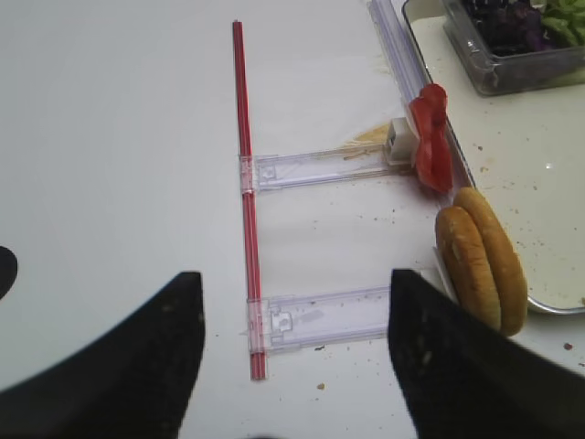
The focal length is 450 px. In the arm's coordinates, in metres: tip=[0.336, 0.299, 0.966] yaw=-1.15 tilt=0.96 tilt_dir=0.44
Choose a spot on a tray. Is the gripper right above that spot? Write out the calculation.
Tray: at (515, 137)
Going straight down, the gripper lands at: (299, 418)
Offset right in the picture ≈ 0.198 m
Offset up in the picture ≈ 0.228 m
Picture right, in the arm's axes = (cos(yaw), sin(yaw)) = (cos(-1.15), sin(-1.15)) = (0.408, -0.913)
Picture up, in the arm's axes = (-sin(yaw), cos(yaw)) = (0.913, 0.408)
Move = offset right * picture right + offset up * picture up = 0.198 * (0.408, -0.913) + 0.228 * (0.913, 0.408) = (0.289, -0.088) m
Target = tip + move = (0.336, 0.299) + (0.289, -0.088) = (0.625, 0.211) m
Length of the move = sqrt(0.289^2 + (-0.088)^2) = 0.302 m
Lined up (within 0.02 m)? 0.302 >= 0.02, so no
